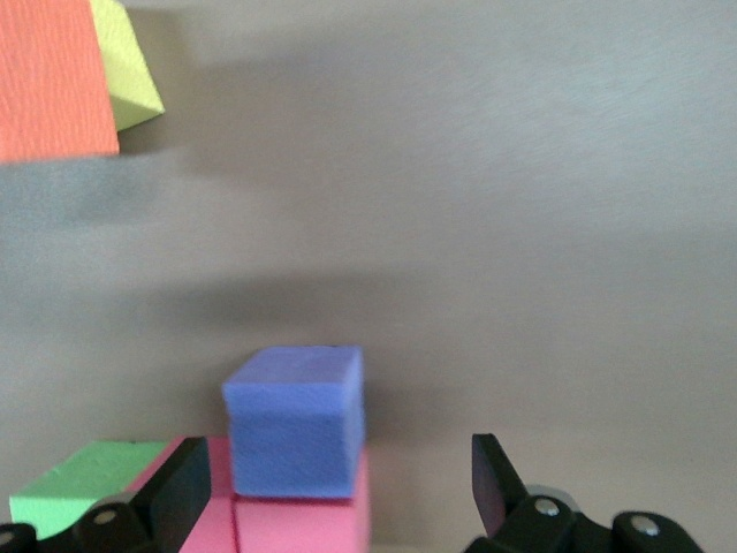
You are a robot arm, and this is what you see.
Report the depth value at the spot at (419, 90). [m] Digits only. 0.235
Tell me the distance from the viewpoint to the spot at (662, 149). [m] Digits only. 0.228
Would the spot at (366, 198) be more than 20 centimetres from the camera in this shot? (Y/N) Y
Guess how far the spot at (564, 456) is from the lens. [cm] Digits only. 26.2
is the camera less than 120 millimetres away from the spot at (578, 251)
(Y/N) N
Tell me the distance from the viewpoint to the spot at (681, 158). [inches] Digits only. 9.0
